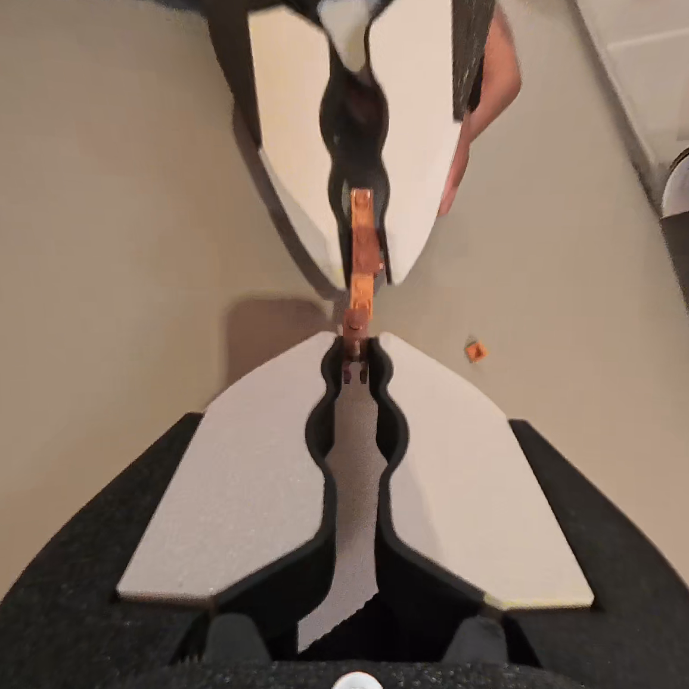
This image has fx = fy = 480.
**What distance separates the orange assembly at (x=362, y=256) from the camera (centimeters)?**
16.9cm

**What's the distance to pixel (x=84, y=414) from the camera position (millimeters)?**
223mm

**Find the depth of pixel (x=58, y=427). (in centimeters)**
22.1cm

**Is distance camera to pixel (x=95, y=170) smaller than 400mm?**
yes

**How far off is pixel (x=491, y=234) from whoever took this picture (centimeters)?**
25.1cm

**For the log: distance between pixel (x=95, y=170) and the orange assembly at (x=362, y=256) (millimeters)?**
164mm

